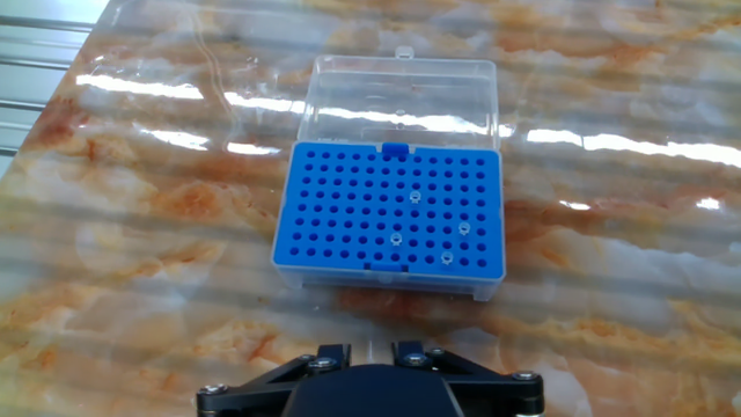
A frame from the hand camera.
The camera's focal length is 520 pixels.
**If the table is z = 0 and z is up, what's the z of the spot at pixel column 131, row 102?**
0.0 inches

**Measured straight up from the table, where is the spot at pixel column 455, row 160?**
1.3 inches

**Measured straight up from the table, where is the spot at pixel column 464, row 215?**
1.3 inches

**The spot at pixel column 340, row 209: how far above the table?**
1.3 inches

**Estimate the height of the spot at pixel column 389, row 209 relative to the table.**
1.3 inches

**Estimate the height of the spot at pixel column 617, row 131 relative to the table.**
0.0 inches

